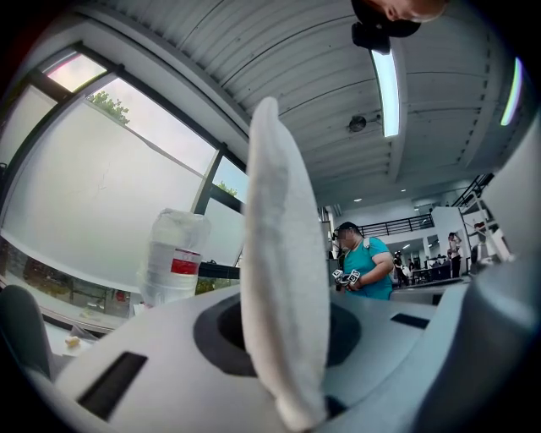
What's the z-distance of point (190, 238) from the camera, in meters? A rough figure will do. Approximately 0.48 m
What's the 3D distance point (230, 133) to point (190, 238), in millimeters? Approximately 1379 mm
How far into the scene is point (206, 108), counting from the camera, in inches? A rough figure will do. Approximately 40 in
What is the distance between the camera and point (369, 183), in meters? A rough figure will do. Approximately 2.17 m
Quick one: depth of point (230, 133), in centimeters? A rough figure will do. Approximately 132 cm
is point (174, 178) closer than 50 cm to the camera No
